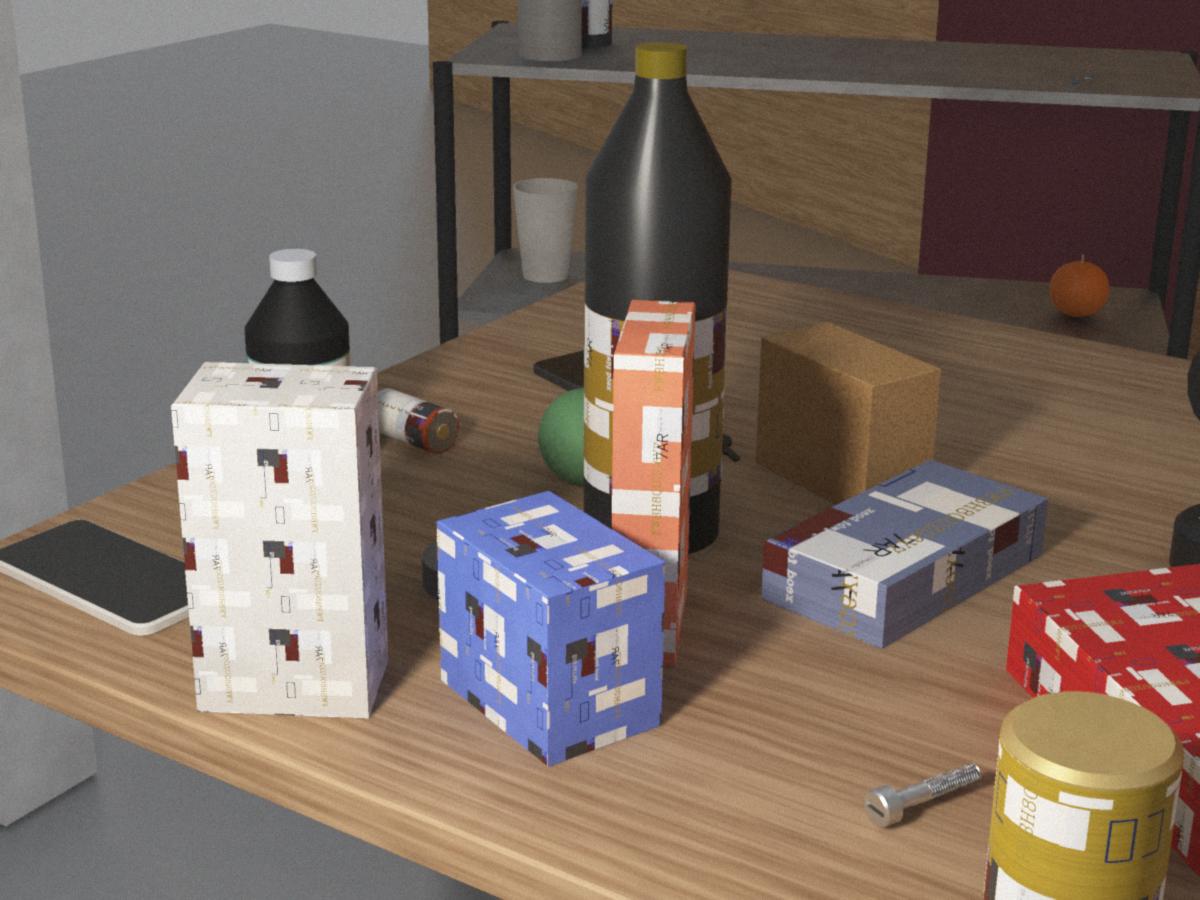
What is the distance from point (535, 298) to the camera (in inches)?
85.91

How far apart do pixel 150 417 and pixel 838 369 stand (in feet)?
7.76

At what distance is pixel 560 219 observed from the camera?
86.83 inches

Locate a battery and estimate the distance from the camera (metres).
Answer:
[416, 421], 1.314 metres

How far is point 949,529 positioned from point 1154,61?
1140 mm

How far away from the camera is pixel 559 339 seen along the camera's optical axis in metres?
1.55

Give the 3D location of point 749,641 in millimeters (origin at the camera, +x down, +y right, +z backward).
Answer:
(110, 86, -1074)

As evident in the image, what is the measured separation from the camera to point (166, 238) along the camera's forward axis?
174.51 inches

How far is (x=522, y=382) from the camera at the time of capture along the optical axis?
1.46 metres

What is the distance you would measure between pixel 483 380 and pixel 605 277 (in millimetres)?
363

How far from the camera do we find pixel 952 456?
132.9 centimetres

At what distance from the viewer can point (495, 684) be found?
0.98 m

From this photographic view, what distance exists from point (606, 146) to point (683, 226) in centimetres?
6.8

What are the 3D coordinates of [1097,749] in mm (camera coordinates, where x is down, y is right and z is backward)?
(122, 203, -762)

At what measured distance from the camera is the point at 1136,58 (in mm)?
2087

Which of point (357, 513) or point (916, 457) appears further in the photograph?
point (916, 457)

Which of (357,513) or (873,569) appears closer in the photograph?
(357,513)

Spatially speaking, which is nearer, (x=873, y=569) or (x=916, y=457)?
(x=873, y=569)
